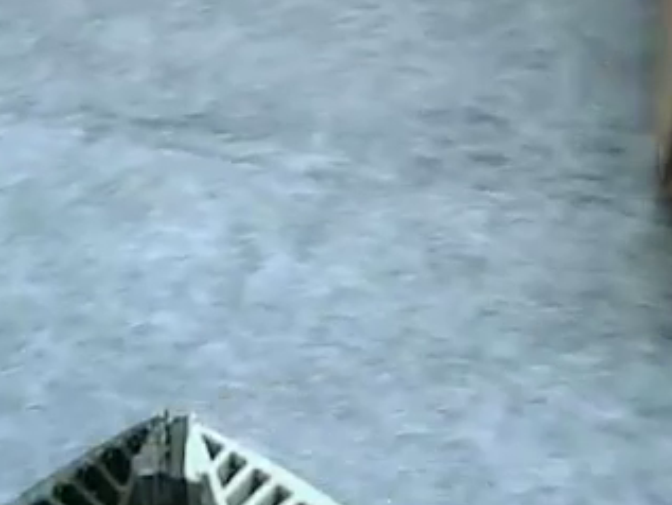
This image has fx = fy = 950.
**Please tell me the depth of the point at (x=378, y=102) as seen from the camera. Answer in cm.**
23.0 centimeters

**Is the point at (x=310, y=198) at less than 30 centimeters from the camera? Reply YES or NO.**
YES

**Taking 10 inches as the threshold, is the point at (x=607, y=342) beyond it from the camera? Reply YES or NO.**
NO

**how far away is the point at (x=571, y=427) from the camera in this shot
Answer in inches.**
7.4 inches

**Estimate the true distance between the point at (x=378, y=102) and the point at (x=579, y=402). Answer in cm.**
8.3 centimeters

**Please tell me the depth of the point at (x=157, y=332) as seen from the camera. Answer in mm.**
207 millimeters

